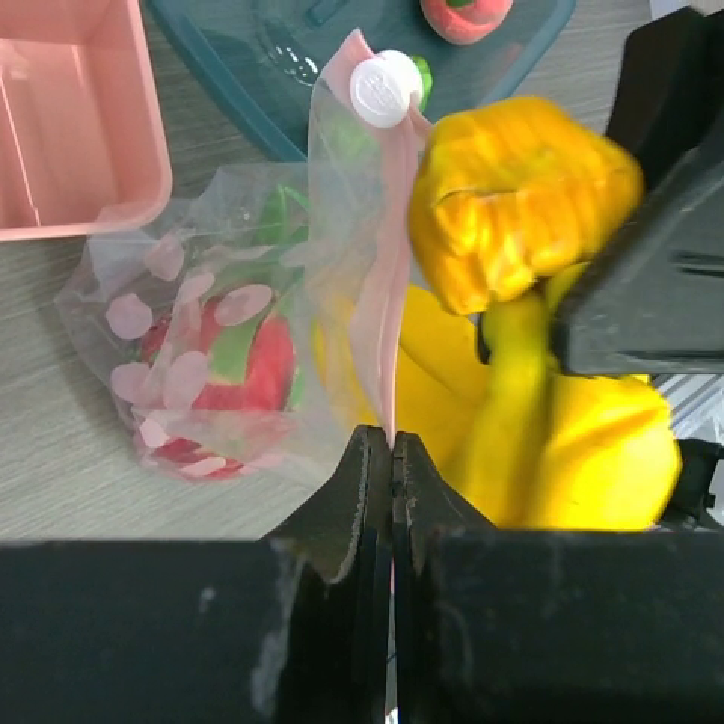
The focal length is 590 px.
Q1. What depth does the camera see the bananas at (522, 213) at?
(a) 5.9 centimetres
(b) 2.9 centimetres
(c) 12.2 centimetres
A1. c

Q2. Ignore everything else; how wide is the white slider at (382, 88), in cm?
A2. 1.8 centimetres.

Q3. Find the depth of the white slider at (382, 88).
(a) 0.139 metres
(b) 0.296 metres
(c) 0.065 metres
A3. a

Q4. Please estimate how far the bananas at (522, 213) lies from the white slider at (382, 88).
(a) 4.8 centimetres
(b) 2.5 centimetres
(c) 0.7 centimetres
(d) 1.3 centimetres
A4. a

